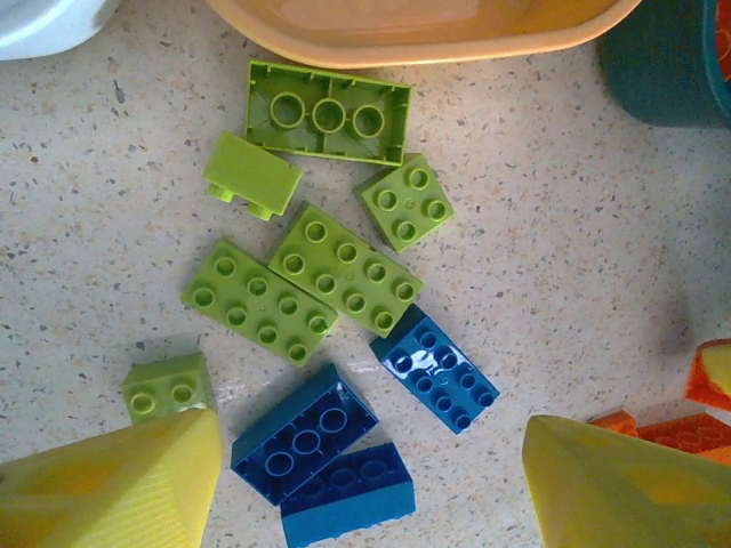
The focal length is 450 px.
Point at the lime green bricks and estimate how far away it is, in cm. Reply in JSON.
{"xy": [344, 268], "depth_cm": 19.1}
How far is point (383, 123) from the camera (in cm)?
17.7
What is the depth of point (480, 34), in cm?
19.2
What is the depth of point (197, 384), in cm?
18.9
